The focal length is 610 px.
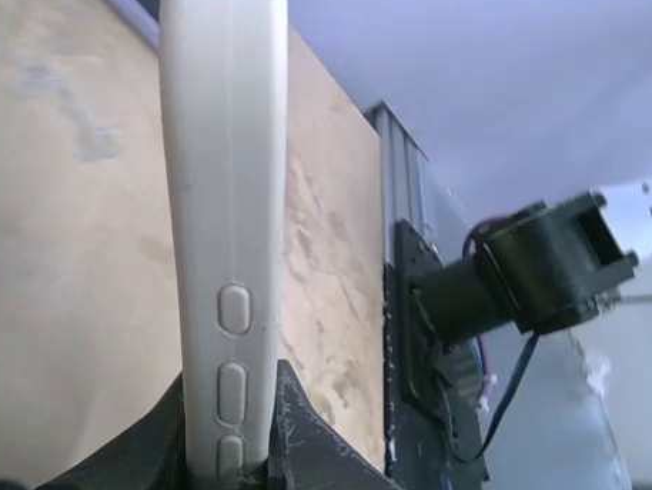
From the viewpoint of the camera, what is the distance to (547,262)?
430mm

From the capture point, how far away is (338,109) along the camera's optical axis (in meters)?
0.61

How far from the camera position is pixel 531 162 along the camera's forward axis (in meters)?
0.77

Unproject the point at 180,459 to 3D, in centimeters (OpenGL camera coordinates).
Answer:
(-2.2, -3.2, -8.9)

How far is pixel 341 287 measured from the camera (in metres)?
0.44

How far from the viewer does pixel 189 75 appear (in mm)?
56

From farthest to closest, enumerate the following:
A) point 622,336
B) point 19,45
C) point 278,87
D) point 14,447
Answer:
point 622,336 > point 19,45 > point 14,447 > point 278,87

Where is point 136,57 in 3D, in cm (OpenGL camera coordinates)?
(-11.1, 10.8, -35.2)

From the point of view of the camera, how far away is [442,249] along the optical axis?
0.66 meters

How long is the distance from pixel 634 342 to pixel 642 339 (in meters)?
0.04

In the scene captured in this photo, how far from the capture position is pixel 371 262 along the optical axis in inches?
19.86

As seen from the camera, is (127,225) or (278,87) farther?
(127,225)

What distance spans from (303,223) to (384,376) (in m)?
0.12

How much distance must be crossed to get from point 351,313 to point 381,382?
0.05 metres

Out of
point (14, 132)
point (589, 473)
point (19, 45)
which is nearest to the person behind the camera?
point (14, 132)

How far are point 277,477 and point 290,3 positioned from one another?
0.63m

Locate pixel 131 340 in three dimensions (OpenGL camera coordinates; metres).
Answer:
(-0.082, -0.040, -0.250)

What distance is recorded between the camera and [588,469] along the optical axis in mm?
718

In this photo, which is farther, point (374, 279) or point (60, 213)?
point (374, 279)

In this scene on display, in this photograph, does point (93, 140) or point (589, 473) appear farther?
point (589, 473)

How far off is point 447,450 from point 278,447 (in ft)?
1.24

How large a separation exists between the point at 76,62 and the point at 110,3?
0.07m

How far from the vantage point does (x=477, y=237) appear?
467 mm
